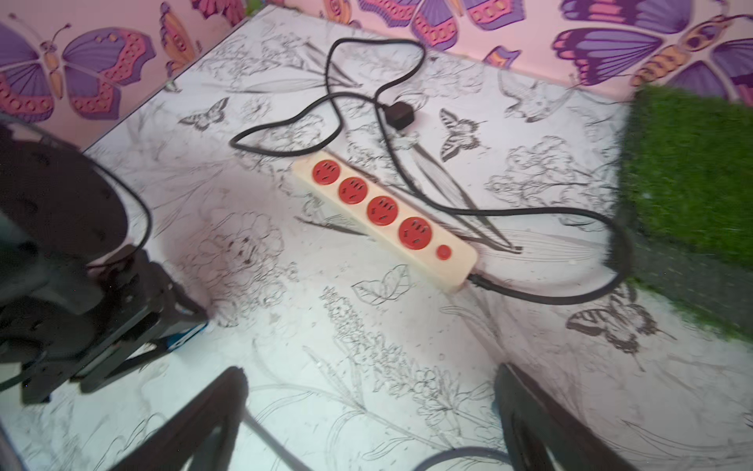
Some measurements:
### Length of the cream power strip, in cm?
A ruler laid along the cream power strip would read about 23.7 centimetres.

